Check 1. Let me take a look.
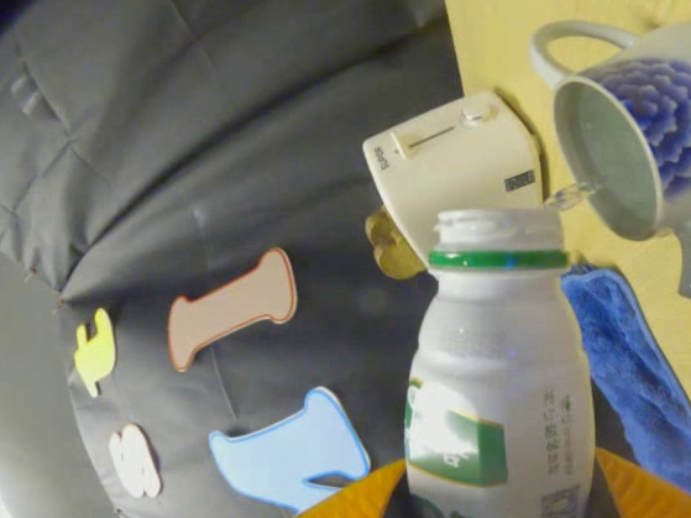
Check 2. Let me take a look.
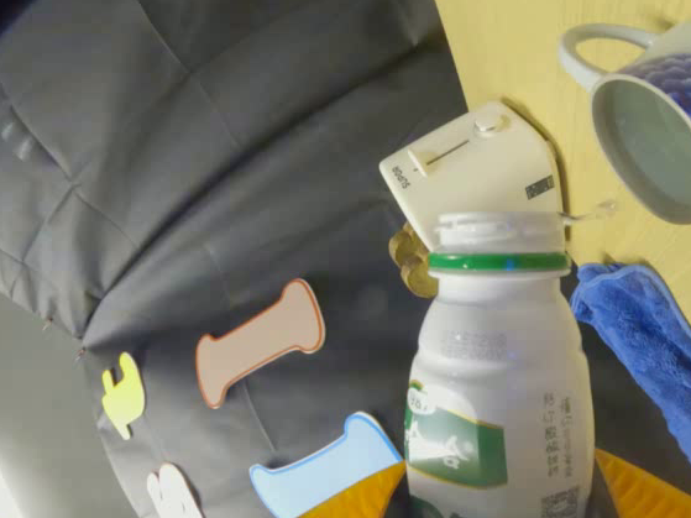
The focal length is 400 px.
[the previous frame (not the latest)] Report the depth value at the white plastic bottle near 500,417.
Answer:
8.1 centimeters
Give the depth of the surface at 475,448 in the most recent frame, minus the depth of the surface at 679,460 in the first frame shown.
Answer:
-15.1 centimeters
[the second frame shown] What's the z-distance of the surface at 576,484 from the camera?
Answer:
8.0 centimeters
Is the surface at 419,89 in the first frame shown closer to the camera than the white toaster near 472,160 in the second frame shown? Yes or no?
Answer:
no
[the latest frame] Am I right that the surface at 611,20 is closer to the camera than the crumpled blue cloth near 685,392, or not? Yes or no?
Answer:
yes
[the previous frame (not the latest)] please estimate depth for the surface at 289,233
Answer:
74.3 centimeters
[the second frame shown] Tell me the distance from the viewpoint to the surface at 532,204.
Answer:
38.5 centimeters
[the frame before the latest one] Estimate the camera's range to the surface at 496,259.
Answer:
9.0 centimeters
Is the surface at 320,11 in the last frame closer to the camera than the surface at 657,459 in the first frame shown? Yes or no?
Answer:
no
